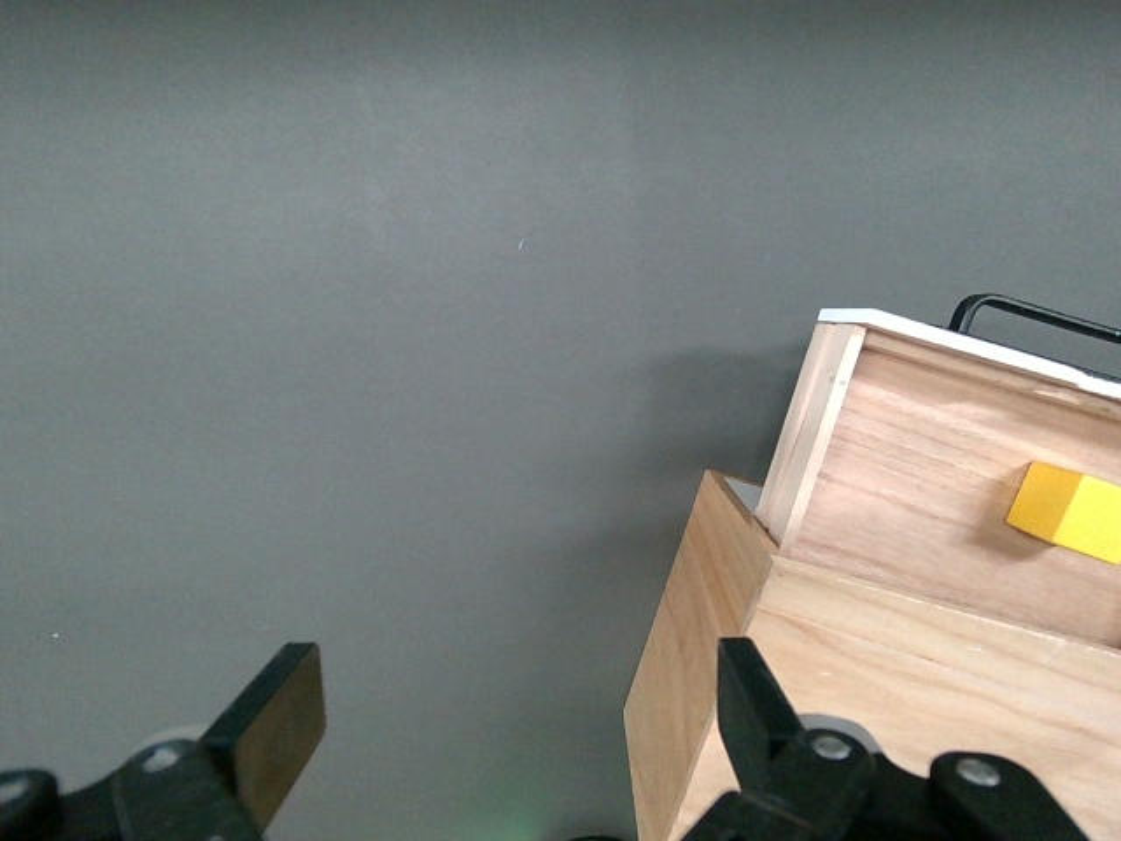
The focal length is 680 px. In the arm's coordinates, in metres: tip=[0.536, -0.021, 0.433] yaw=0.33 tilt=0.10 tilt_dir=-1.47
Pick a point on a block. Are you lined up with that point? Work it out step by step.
Block: pixel (1064, 507)
Going straight down, the gripper lands at: (565, 407)
Gap right in the picture: about 0.331 m
Gap up in the picture: about -0.045 m
Picture right, in the arm's axes = (cos(yaw), sin(yaw)) = (cos(0.33), sin(0.33)) = (0.946, 0.324)
Picture up, in the arm's axes = (-sin(yaw), cos(yaw)) = (-0.324, 0.946)
Move = gap right * picture right + gap up * picture up = 0.331 * (0.946, 0.324) + (-0.045) * (-0.324, 0.946) = (0.328, 0.065) m
New position = tip + move = (0.536, -0.021) + (0.328, 0.065) = (0.864, 0.044) m
Distance to move = sqrt(0.328^2 + 0.065^2) = 0.334 m
Lined up (within 0.02 m)? 0.334 >= 0.02, so no
